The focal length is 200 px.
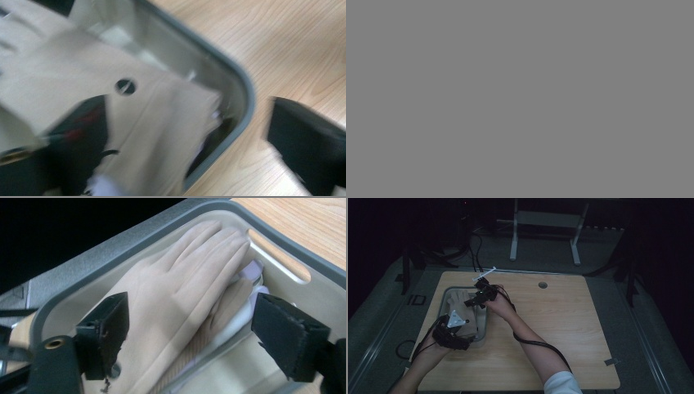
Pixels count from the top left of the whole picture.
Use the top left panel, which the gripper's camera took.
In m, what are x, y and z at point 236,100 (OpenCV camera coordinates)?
(0.052, 0.002, 0.161)

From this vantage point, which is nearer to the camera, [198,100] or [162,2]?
[198,100]

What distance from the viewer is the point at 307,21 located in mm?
259

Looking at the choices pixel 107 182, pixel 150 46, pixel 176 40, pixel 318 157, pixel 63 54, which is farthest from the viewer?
pixel 150 46

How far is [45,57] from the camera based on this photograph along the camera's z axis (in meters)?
0.15

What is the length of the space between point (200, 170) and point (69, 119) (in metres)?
0.09

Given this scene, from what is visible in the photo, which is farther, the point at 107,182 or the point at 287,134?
the point at 107,182

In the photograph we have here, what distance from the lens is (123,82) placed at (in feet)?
0.46

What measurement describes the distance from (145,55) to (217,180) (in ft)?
0.57

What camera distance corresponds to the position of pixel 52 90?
0.14m

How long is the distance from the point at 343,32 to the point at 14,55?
1.138 ft

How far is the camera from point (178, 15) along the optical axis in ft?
0.95

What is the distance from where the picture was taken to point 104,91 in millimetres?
136

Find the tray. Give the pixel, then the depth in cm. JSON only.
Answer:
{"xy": [246, 89], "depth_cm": 14.1}

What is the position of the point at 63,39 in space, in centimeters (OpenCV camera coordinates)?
(-8.6, -4.6, 15.4)

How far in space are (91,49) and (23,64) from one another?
0.162 ft

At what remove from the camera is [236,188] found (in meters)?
0.19

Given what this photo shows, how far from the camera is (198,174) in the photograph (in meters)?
0.12

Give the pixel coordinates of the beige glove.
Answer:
(113, 115)
